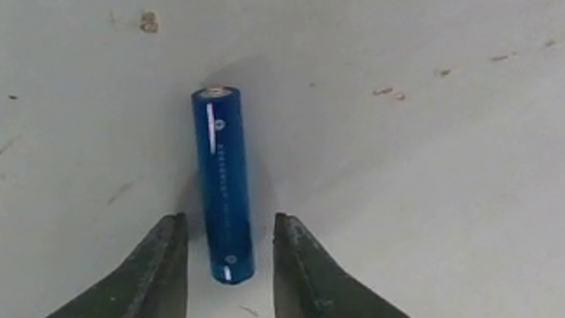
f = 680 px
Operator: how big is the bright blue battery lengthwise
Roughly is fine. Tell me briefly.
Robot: Probably 44 millimetres.
